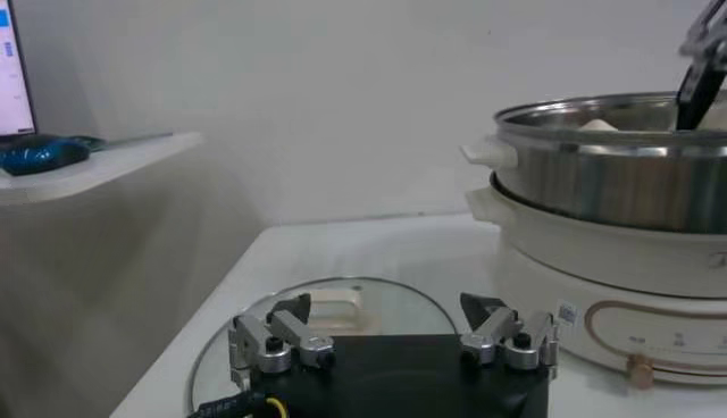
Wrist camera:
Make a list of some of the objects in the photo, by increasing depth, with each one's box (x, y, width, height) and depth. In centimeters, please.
1. white electric cooker: [463, 93, 264, 295]; 28.6 cm
2. blue computer mouse: [0, 136, 91, 40]; 39.9 cm

